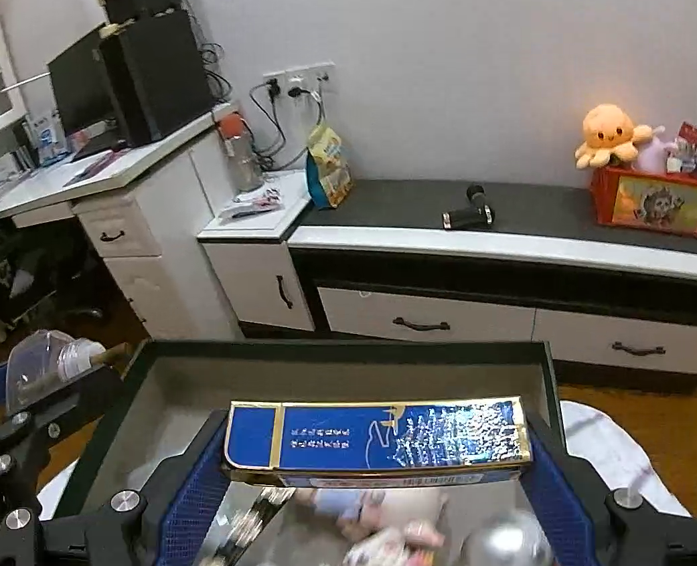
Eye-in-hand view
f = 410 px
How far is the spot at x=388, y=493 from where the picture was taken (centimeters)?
17 cm
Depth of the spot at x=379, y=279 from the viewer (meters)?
1.06 m
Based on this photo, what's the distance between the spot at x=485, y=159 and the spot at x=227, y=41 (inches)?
35 in
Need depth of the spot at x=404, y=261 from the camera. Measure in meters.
1.00 m
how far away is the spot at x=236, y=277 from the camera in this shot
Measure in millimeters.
1215 mm
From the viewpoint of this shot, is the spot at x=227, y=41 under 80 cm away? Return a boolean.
false
